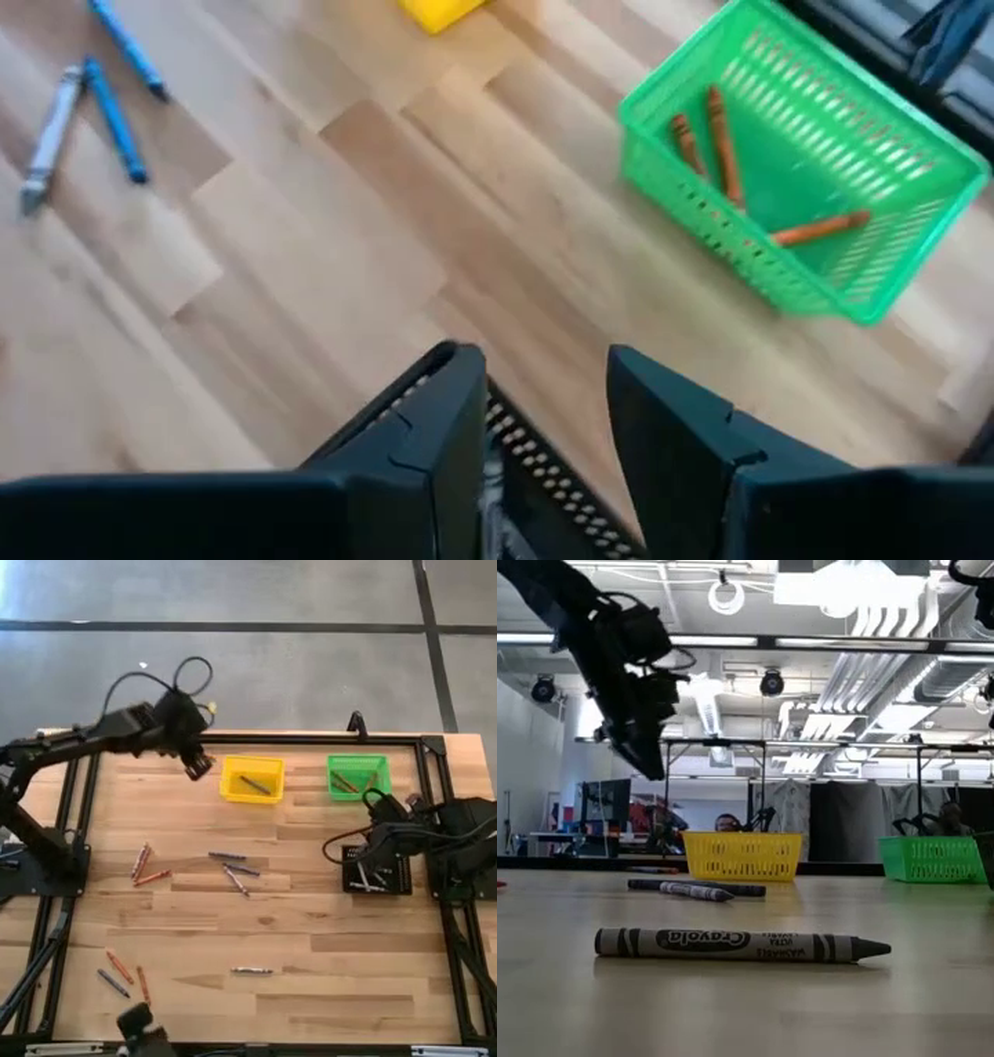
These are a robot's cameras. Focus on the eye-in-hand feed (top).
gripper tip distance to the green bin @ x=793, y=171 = 26 cm
